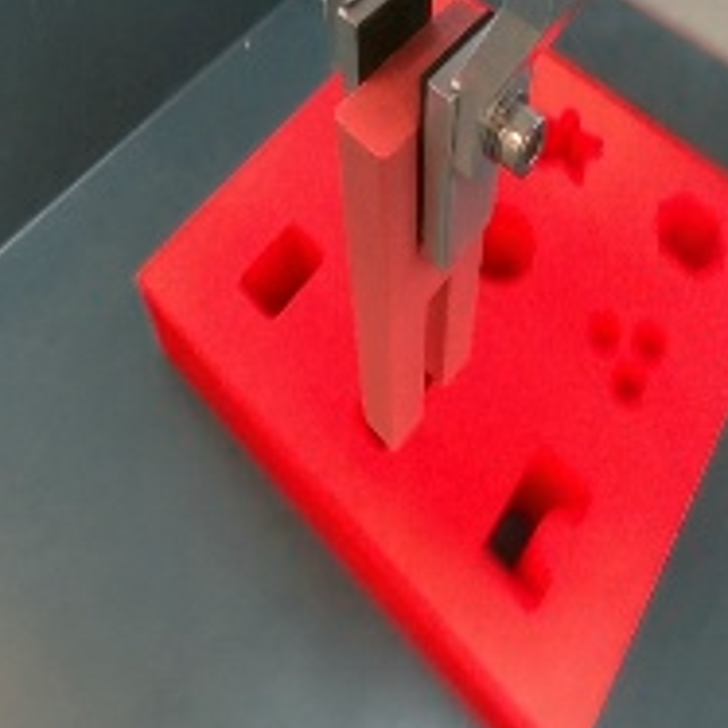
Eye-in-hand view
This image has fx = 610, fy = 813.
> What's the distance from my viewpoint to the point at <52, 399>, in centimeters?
About 30.5 cm from the camera.
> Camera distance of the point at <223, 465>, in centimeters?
Around 29.3 cm.
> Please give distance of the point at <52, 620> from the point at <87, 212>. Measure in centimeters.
17.2 cm or so.
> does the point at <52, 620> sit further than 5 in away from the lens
yep
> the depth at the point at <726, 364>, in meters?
It's about 0.259 m away.
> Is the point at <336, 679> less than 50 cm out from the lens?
yep
